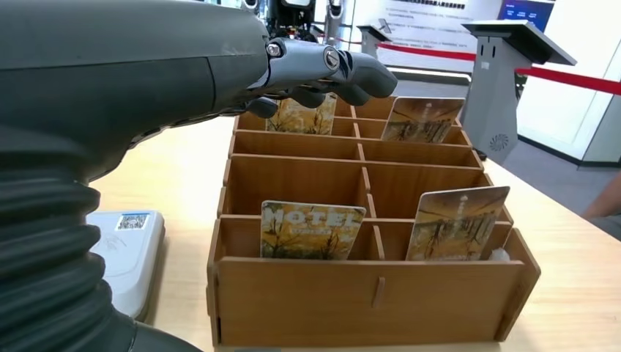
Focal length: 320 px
(1) Estimate depth: the spot at (255, 211). Give it in centimeters. Say it as you would aloud.
Solution: twenty-six centimetres
(2) Let me know whether the spot at (253, 252) is farther from the camera than 40 centimetres.
Solution: no
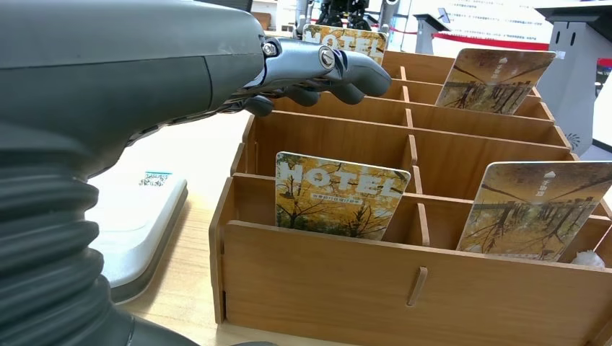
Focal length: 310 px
(3) Estimate depth: the spot at (130, 305). Give it in centimeters. Say it as you would aloud.
Solution: nineteen centimetres
(4) Let me know whether the spot at (483, 53) is farther from the camera than 30 centimetres.
Solution: no
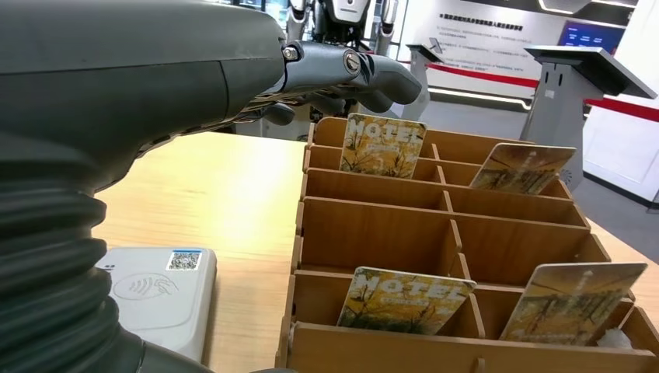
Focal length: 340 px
(5) Estimate depth: the spot at (385, 127). Give it in centimeters. Say it as you would aloud.
Solution: twenty-four centimetres
(6) Let me know whether the spot at (565, 252) is farther from the camera than 10 centimetres.
Solution: yes
